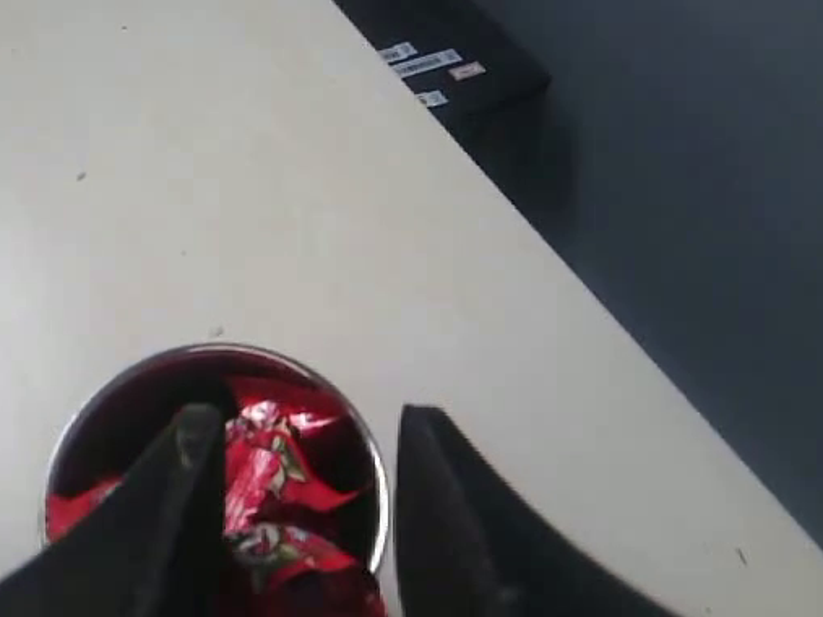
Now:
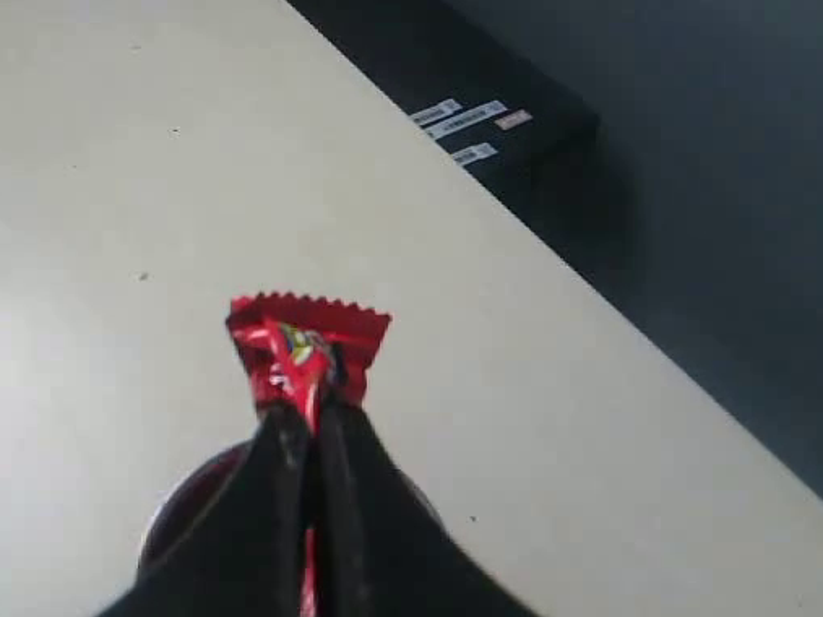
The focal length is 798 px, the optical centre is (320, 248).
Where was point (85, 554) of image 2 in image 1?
[6, 465]
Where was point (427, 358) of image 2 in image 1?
[375, 294]
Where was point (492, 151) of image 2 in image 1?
[443, 100]
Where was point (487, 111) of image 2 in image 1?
[442, 59]
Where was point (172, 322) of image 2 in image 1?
[113, 235]
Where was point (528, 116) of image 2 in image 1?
[481, 69]
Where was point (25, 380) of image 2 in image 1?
out of view
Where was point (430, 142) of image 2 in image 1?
[394, 77]
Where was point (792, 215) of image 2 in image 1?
[724, 192]
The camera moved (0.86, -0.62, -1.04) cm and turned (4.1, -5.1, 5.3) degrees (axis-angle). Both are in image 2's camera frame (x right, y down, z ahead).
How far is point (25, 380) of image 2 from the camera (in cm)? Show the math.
Match in image 1: out of view, so can't triangulate
Depth ≈ 28.8 cm
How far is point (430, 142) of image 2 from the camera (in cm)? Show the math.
Match in image 1: (394, 77)
Lens distortion: small
Corrected for the turn = (394, 77) rotated by (-4.1, 5.1, -5.3) degrees = (451, 125)
Shift in x = 451 - 430 = 21 px
Pixels from centre = 451 - 320 = 131 px
Depth = (focal length · move right - pixels from centre · move ahead) / shift = (798 · 0.86 - 131 · (-1.04)) / 21 = (686.28 - (-136.24)) / 21 = 822.52 / 21 = 39.2 cm
